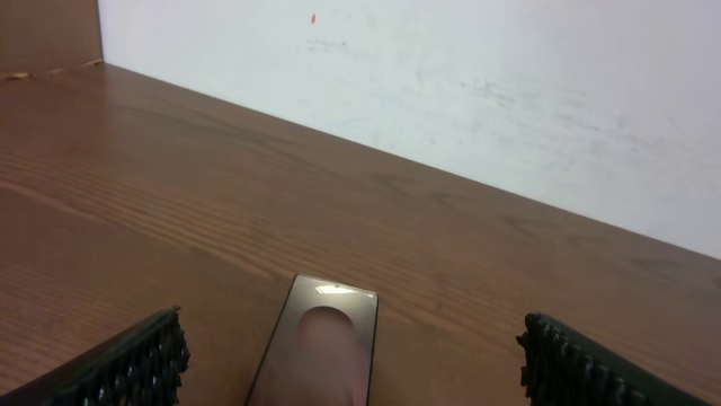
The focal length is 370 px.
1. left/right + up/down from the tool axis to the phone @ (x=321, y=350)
3.1 centimetres left / 14.9 centimetres down
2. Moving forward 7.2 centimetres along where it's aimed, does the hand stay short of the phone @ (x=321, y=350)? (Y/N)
Y
